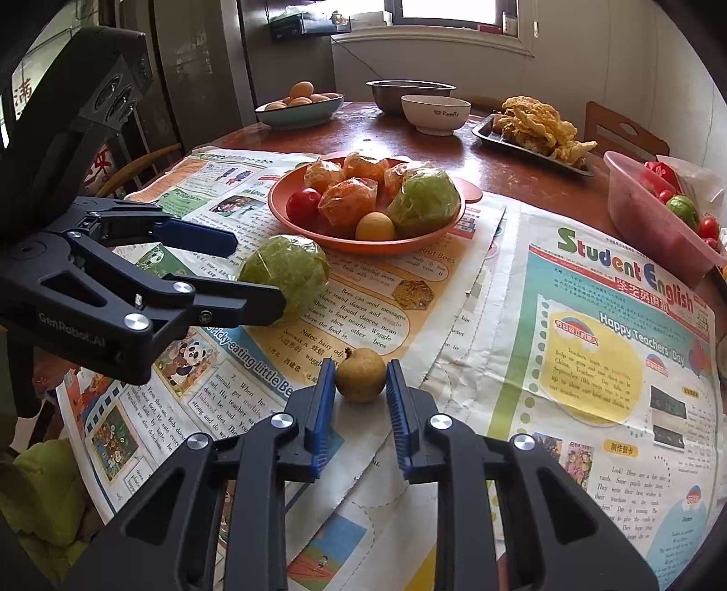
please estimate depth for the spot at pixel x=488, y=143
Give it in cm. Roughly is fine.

I'd say 34 centimetres.

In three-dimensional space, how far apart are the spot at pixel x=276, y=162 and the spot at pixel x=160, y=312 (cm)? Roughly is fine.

approx 31 centimetres

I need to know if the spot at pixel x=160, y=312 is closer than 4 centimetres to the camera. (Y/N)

N

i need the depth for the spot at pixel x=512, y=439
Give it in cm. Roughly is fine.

Depth: 7 centimetres.

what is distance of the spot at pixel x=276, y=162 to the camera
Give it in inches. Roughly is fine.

Its depth is about 13 inches.

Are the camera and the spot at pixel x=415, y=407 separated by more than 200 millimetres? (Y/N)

N

